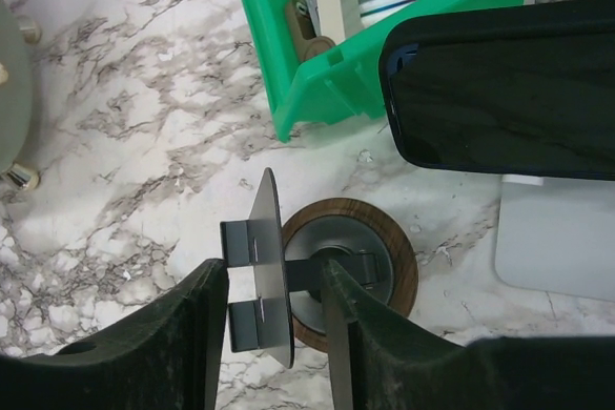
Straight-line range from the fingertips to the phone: four inches.
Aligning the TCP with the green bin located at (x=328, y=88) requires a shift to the right.
